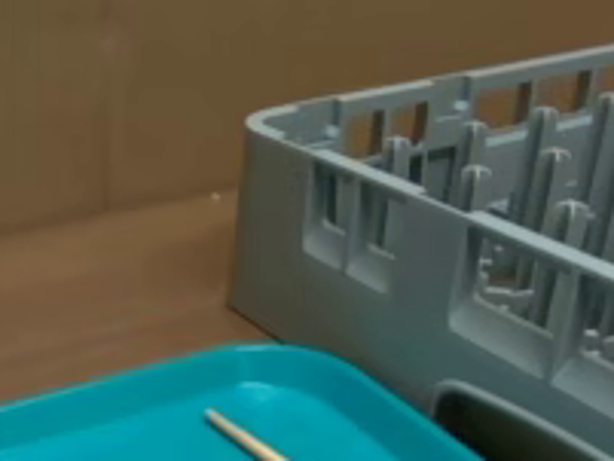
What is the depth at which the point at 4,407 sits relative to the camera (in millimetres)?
413

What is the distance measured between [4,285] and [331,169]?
0.686 feet

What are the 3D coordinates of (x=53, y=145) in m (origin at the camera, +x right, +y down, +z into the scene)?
(-0.163, -0.056, 0.632)

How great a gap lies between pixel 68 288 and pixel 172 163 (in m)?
0.152

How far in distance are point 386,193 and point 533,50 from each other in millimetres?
423

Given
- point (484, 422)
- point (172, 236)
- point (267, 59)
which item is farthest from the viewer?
point (267, 59)

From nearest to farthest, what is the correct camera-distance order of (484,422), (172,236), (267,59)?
(484,422), (172,236), (267,59)

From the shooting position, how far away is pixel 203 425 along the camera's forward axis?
17.28 inches

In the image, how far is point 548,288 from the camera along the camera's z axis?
0.412 metres

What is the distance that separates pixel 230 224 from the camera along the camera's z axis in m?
0.665

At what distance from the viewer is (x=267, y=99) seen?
71.5 cm

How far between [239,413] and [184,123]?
0.935 feet

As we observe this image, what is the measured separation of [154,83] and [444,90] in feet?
0.596

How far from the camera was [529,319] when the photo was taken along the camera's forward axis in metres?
0.420

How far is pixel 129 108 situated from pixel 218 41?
0.245 feet

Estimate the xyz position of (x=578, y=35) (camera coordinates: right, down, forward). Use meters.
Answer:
(0.205, -0.150, 0.863)

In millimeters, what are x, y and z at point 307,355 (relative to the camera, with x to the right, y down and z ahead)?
(-1, 59, 475)

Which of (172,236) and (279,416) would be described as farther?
(172,236)

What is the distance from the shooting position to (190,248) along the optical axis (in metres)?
0.629

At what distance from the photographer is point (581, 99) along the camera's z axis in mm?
691

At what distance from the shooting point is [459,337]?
1.415 ft

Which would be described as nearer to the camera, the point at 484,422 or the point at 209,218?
the point at 484,422
